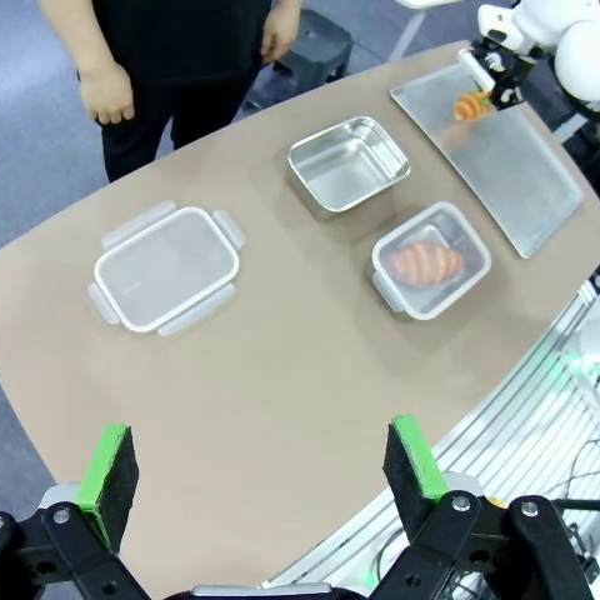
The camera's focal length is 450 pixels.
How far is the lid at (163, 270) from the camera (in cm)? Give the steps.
Actual size: about 18.8 cm
Endpoints: (110, 303), (223, 233)
Size in pixels = sqrt((223 - 110)^2 + (303 - 233)^2) = 133 px
Depth = focal length * actual size / size in pixels = 450 * 18.8 / 133 = 63.6 cm
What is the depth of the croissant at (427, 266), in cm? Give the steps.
Actual size: about 6.9 cm
Endpoints: (419, 242), (434, 285)
Size in pixels = sqrt((434 - 419)^2 + (285 - 242)^2) = 46 px
Depth = focal length * actual size / size in pixels = 450 * 6.9 / 46 = 67.5 cm
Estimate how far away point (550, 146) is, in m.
0.847
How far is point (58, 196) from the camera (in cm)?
157.0
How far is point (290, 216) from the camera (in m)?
0.680
